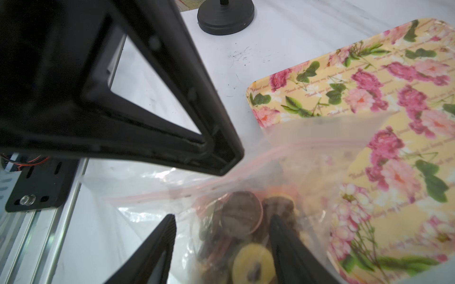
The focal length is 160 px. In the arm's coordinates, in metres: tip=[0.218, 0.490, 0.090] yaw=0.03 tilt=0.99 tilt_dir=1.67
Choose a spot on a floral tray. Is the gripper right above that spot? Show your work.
Floral tray: pixel (392, 236)
Going straight down, the gripper lands at: (230, 229)
Offset right in the picture ~ 0.140 m
Offset up in the picture ~ -0.004 m
Picture right, in the arm's axes = (cos(yaw), sin(yaw)) = (cos(0.03), sin(0.03)) = (1.000, 0.030)
Picture up, in the arm's axes = (-sin(yaw), cos(yaw)) = (-0.030, 1.000)
Move = offset right * picture right + offset up * picture up = 0.140 * (1.000, 0.030) + (-0.004) * (-0.030, 1.000) = (0.140, 0.000) m
New position = tip + move = (0.218, 0.490) + (0.140, 0.000) = (0.358, 0.490) m
Length of the move = sqrt(0.140**2 + 0.000**2) = 0.140 m
Lined up (within 0.02 m)? 0.140 >= 0.02, so no
